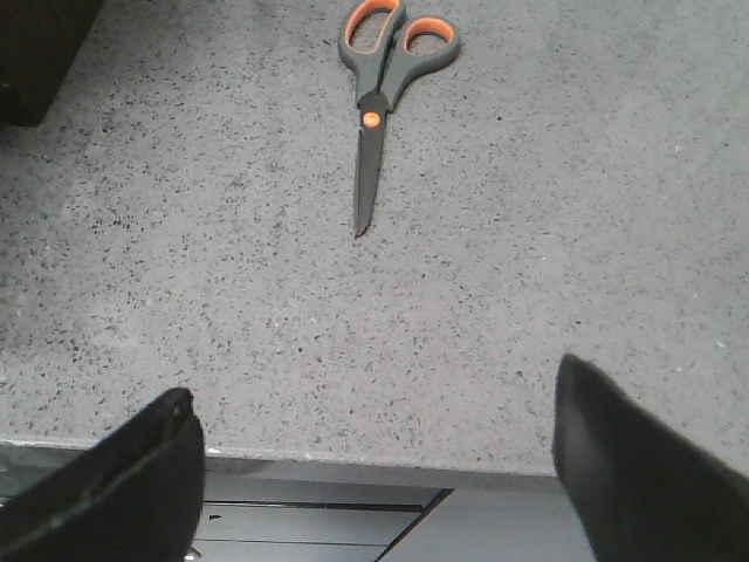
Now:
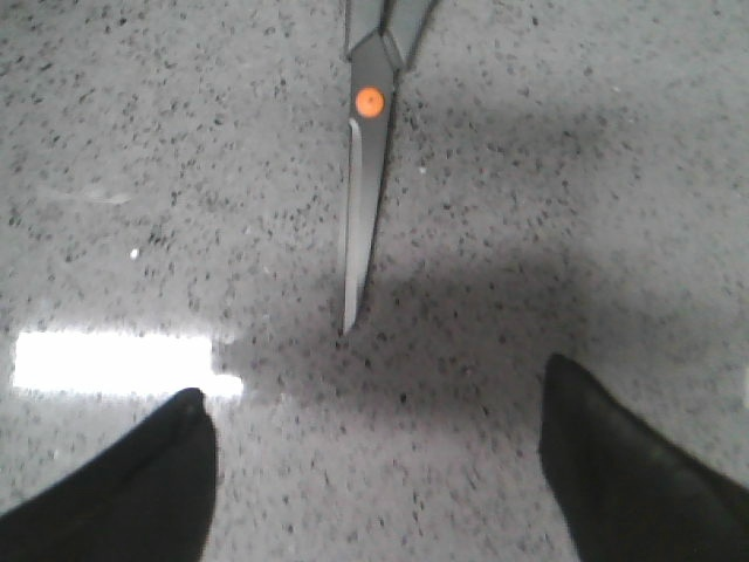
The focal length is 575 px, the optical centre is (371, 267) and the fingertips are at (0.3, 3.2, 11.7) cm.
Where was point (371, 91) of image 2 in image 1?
[372, 113]
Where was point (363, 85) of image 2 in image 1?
[367, 111]
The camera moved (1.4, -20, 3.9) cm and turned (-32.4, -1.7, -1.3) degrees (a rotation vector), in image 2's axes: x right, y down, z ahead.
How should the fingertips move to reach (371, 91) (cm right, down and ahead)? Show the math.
Same point in image 1: (372, 113)
Lens distortion: small
Corrected for the turn = (372, 113) rotated by (32.4, 1.7, 1.3) degrees = (404, -358)
Disparity in y = -358 - 91 = -449 px
Pixels from centre = -358 - 267 = -625 px
Depth = (focal length * move down - pixels from centre * move ahead) / disparity = (575 * (-20) - (-625) * 3.9) / (-449) = (-11500 - (-2437.5)) / (-449) = -9062.5 / (-449) = 20.2 cm
Right of the camera = (x - centre x) * depth / focal length = (371 - 371) * 20.2 / 575 = 0.0 cm
Down from the camera = (y - centre y) * depth / focal length = (91 - 267) * 20.2 / 575 = -6.2 cm
From the fingertips = (right, down, depth) - fingertips = (0.0, -6.2, 20.2) - (0.3, 3.2, 11.7) = (-0.3, -9.4, 8.5) cm
Would the fingertips close on that exact spot? no
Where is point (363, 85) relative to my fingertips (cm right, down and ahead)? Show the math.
Same point in image 1: (367, 111)
Lens distortion: small
Corrected for the turn = (367, 111) rotated by (32.4, 1.7, 1.3) degrees = (397, -362)
Disparity in y = -362 - 85 = -447 px
Pixels from centre = -362 - 267 = -629 px
Depth = (focal length * move down - pixels from centre * move ahead) / disparity = (575 * (-20) - (-629) * 3.9) / (-447) = (-11500 - (-2453.1)) / (-447) = -9046.9 / (-447) = 20.2 cm
Right of the camera = (x - centre x) * depth / focal length = (363 - 371) * 20.2 / 575 = -0.3 cm
Down from the camera = (y - centre y) * depth / focal length = (85 - 267) * 20.2 / 575 = -6.4 cm
From the fingertips = (right, down, depth) - fingertips = (-0.3, -6.4, 20.2) - (0.3, 3.2, 11.7) = (-0.6, -9.6, 8.5) cm
Would the fingertips close on that exact spot? no
